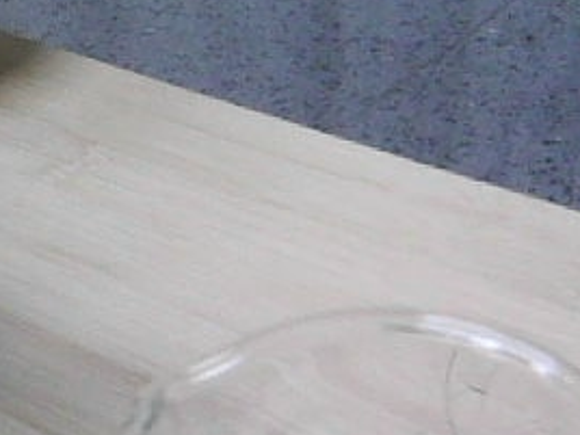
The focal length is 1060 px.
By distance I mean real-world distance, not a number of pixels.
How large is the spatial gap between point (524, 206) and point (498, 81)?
0.362 ft

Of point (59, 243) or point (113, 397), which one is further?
point (59, 243)

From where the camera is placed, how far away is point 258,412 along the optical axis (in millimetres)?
113

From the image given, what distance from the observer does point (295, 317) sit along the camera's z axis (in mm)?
210

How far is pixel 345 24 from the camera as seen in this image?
38.5 centimetres

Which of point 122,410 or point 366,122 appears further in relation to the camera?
point 366,122

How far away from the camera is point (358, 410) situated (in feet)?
0.391

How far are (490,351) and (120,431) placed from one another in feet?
0.290

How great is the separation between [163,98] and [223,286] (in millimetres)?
89

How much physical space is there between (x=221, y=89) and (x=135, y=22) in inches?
2.46

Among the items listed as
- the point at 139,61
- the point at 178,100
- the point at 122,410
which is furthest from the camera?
the point at 139,61

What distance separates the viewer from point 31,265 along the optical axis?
0.228 meters

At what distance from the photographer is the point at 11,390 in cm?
19.4

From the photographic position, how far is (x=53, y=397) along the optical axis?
0.631ft

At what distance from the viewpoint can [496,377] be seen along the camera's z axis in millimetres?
120

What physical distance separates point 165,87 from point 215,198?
0.060 metres

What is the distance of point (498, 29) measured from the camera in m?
0.380

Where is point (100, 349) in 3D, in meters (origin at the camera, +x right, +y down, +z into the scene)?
(-0.035, 0.025, 0.203)

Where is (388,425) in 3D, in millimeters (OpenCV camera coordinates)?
(11, 24, 122)

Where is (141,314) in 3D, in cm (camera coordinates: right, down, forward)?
(-2.9, 1.9, 21.2)

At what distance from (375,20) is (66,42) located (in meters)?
0.108

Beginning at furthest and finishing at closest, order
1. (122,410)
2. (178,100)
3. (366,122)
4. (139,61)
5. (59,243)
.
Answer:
(139,61) → (366,122) → (178,100) → (59,243) → (122,410)
